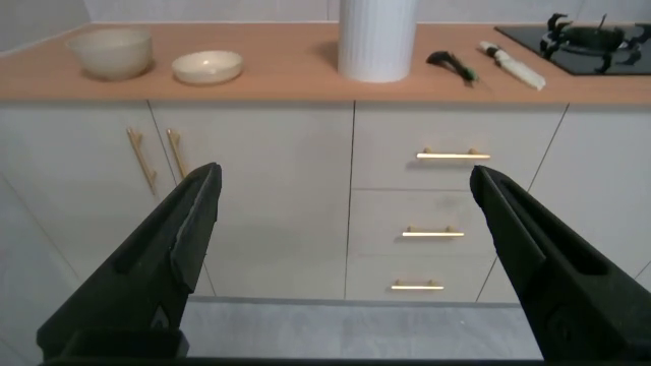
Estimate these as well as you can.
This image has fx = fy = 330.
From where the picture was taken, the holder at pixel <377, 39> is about 54.9 cm away.
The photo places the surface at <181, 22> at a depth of 104.2 cm.
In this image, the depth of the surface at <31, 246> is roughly 84.8 cm.
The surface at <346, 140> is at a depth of 64.1 cm.
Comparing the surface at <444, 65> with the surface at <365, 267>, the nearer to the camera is the surface at <444, 65>.
